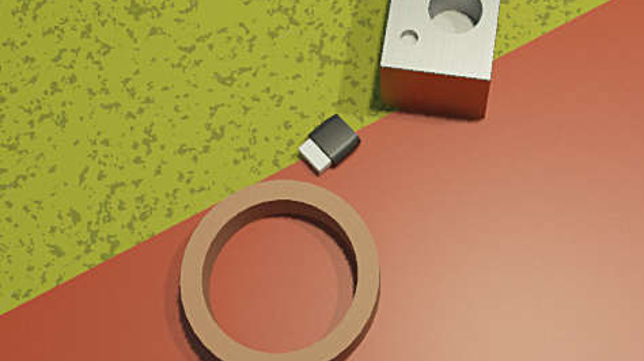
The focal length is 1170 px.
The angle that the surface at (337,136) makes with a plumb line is 89 degrees.
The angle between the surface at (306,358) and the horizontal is 0 degrees.
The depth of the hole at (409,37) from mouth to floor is 0.6cm.
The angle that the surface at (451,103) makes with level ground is 90 degrees.
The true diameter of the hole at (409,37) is 0.9cm.
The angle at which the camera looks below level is 72 degrees.
